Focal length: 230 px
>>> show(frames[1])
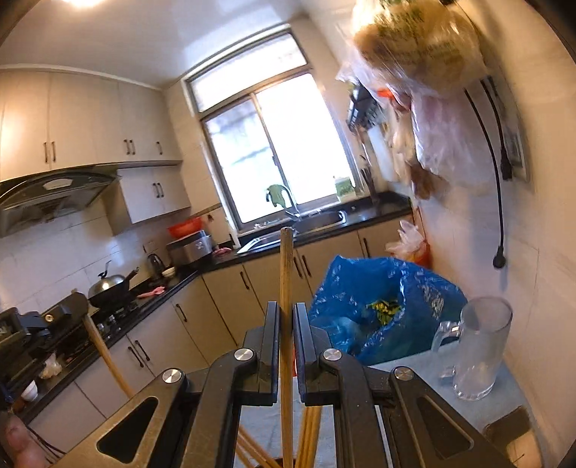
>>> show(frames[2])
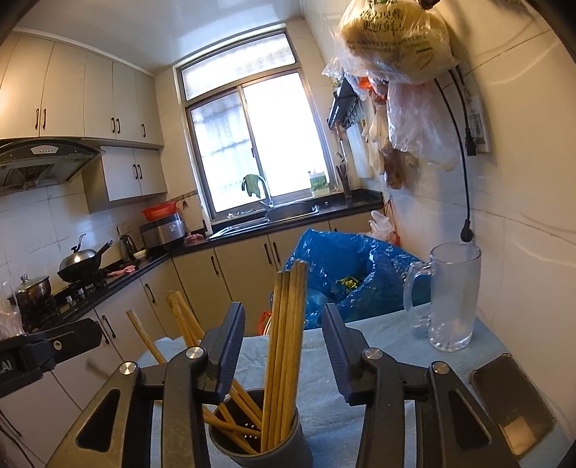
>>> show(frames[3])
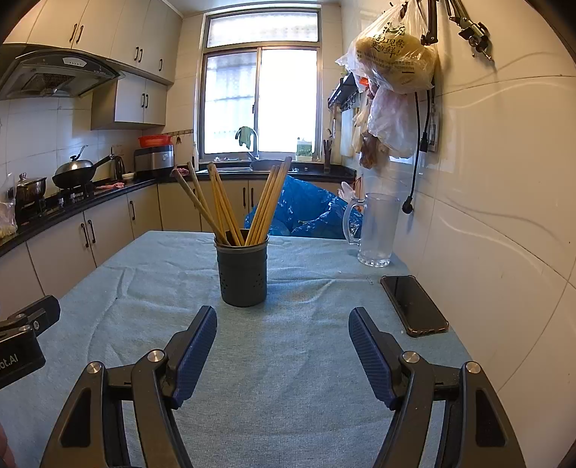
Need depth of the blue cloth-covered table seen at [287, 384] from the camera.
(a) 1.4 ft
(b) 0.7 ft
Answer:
(b) 0.7 ft
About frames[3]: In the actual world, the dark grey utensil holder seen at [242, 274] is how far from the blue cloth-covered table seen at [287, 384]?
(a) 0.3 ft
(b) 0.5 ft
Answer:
(b) 0.5 ft
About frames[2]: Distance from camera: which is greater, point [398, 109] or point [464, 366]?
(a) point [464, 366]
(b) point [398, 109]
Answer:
(b) point [398, 109]
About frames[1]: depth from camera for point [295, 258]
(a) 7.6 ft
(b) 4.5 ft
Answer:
(b) 4.5 ft
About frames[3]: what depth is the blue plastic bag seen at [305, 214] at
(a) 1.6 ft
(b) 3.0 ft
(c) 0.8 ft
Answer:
(b) 3.0 ft
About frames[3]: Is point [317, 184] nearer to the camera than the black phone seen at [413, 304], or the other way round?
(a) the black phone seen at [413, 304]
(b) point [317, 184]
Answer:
(a) the black phone seen at [413, 304]
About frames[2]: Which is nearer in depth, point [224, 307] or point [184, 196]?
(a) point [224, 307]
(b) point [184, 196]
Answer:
(a) point [224, 307]
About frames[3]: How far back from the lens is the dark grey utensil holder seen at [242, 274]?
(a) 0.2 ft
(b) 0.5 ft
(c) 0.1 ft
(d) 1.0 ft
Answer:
(d) 1.0 ft
